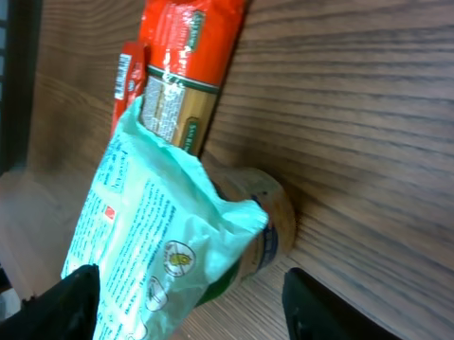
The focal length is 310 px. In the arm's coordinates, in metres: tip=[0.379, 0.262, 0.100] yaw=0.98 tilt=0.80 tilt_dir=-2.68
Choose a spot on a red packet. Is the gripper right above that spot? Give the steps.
Red packet: pixel (132, 77)
Where the gripper would land: (207, 274)
Offset right in the image ≈ -0.121 m
Offset up in the image ≈ 0.092 m
Image right, in the arm's axes = (cos(yaw), sin(yaw)) = (cos(0.98), sin(0.98)) = (0.557, 0.830)
Image up, in the arm's axes = (-sin(yaw), cos(yaw)) = (-0.830, 0.557)
Move = offset right × image right + offset up × image up = -0.121 × (0.557, 0.830) + 0.092 × (-0.830, 0.557) = (-0.144, -0.049) m
Goal = tip + move = (0.379, 0.262) + (-0.144, -0.049) = (0.235, 0.213) m
Distance to move = √((-0.144)² + (-0.049)²) = 0.152 m
Lined up (within 0.02 m)? 0.152 ≥ 0.02, so no
